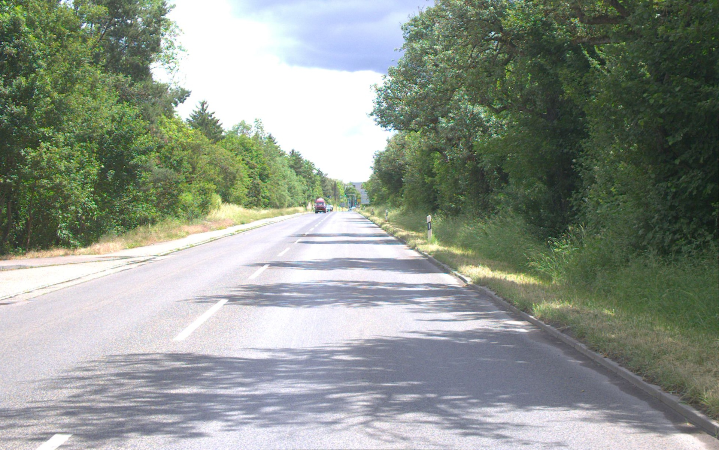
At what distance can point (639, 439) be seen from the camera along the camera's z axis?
8.37 meters

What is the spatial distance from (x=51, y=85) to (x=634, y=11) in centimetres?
2485

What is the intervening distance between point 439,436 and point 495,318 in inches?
352

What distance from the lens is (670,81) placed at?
71.5ft

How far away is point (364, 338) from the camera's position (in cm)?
1451

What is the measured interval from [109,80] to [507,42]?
82.1ft

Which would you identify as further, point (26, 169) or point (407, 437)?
point (26, 169)

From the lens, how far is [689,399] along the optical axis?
31.4ft

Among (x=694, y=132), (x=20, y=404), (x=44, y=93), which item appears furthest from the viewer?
(x=44, y=93)

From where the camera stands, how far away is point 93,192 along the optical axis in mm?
45463

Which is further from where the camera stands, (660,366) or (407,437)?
(660,366)

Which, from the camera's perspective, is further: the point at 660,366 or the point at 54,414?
the point at 660,366

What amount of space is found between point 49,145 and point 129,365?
3254 cm

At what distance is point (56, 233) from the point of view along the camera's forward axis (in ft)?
158

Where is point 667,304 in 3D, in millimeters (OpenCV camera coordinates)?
(4342, 1164, 17967)

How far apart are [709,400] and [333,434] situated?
2.72 meters

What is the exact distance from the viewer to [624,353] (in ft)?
39.2

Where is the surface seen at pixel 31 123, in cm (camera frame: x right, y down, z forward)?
(-1065, -315, 4195)

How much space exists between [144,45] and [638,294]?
131 feet

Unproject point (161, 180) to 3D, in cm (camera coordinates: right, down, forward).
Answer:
(-888, -177, 5814)

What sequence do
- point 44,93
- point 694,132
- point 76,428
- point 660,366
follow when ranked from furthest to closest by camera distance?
point 44,93 > point 694,132 > point 660,366 > point 76,428

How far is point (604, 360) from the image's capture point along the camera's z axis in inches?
489

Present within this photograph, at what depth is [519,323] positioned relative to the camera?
16643mm
